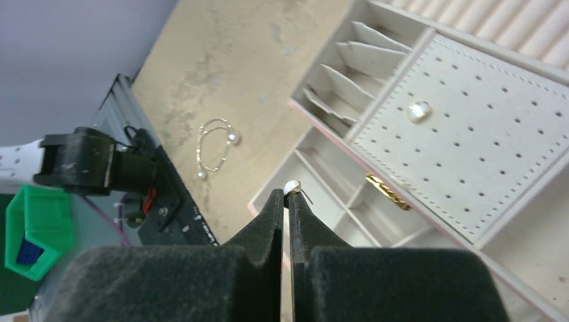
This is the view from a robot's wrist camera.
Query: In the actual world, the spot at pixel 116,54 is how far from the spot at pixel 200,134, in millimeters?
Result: approximately 337 millimeters
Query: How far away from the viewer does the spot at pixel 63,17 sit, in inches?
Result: approximately 20.3 inches
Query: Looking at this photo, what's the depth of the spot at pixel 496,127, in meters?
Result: approximately 0.168 meters
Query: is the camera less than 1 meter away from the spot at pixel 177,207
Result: yep
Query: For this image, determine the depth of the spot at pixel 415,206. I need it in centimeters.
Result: approximately 18.2 centimeters
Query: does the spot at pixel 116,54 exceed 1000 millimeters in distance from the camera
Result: nope
